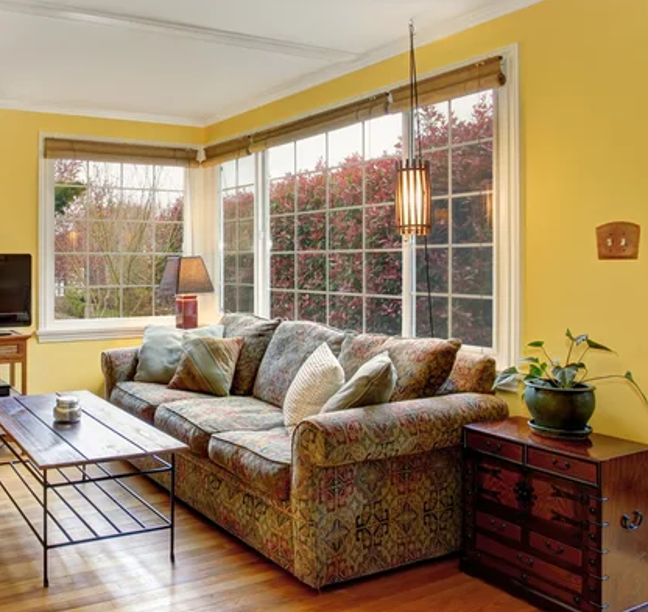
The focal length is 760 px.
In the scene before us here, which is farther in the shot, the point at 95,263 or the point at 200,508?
the point at 95,263

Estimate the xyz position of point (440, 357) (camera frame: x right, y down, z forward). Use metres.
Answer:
(0.51, 0.22, 3.34)

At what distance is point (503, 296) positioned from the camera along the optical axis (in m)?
3.45

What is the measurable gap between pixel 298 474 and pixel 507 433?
0.81m

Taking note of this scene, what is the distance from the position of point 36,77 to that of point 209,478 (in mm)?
2753

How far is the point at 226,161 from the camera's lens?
5811 mm

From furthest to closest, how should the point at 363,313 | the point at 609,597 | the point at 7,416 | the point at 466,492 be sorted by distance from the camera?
the point at 363,313 > the point at 7,416 > the point at 466,492 > the point at 609,597

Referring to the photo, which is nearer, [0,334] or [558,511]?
[558,511]

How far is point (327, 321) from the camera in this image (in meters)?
4.73

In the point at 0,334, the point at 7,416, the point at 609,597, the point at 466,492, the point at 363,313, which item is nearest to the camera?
the point at 609,597

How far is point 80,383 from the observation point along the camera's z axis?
5701 mm

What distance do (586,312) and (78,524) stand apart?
2.48 m

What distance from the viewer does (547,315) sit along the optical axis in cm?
325

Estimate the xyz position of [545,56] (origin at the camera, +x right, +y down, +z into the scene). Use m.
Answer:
(0.95, -1.07, 3.20)

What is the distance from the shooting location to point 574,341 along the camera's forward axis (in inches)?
122

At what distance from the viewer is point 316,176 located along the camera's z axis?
484 cm

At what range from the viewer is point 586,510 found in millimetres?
2599

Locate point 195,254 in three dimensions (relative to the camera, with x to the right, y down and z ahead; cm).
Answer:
(-105, -42, 621)

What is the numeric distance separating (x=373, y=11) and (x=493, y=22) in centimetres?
56

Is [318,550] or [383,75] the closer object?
[318,550]

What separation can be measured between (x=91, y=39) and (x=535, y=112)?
226 centimetres

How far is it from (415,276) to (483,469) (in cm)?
126

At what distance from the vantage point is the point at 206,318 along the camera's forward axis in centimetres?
615
